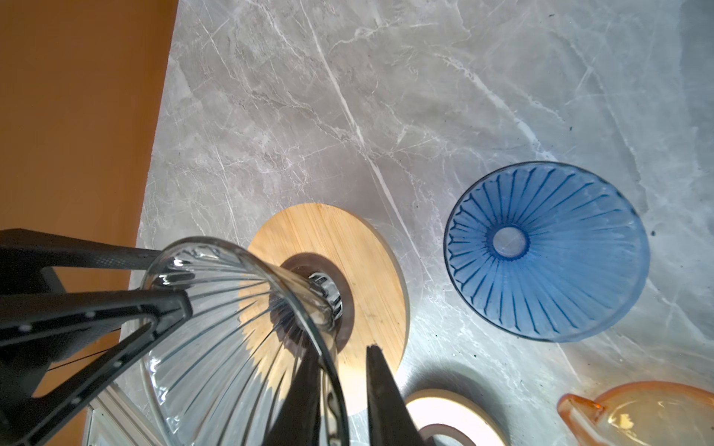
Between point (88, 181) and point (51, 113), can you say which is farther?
point (88, 181)

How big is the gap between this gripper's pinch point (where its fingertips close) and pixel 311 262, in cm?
6.7

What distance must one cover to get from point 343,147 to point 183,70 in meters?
0.33

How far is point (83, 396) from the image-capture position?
0.332ft

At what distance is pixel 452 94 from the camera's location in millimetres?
237

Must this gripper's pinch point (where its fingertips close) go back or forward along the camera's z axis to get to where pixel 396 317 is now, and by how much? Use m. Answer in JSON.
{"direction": "forward", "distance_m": 0.037}

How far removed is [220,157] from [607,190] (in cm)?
40.5

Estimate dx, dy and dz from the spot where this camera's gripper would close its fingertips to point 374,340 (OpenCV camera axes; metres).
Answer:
(0.015, 0.013, 0.041)

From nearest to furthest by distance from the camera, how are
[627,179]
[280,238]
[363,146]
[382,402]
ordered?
[382,402]
[280,238]
[627,179]
[363,146]

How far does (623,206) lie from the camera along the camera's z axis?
0.13 meters

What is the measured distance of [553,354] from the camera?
0.20 m

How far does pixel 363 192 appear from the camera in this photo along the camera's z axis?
0.27 m

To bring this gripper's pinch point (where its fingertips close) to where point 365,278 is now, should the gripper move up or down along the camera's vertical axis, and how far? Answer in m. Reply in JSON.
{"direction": "up", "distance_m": 0.018}

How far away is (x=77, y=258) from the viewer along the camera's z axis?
12.1cm

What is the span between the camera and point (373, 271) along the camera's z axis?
0.14 meters

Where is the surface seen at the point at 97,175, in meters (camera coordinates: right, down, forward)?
(-0.430, -0.064, 0.429)

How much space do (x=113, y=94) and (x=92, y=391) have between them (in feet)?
1.65

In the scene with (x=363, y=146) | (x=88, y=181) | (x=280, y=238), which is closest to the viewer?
(x=280, y=238)

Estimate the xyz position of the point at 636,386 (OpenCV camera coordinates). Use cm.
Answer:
(19.7, 10.9, 17.1)

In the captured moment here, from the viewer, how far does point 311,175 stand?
300mm

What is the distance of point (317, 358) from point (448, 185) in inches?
7.80

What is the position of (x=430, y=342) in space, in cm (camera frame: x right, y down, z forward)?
(7.8, 11.3, 23.9)

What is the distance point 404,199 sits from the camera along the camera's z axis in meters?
0.25

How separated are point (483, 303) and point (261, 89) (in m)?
0.34

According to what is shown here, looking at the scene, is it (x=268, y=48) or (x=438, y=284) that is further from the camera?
(x=268, y=48)

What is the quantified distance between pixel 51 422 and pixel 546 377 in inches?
11.69

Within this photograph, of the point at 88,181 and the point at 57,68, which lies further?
the point at 88,181
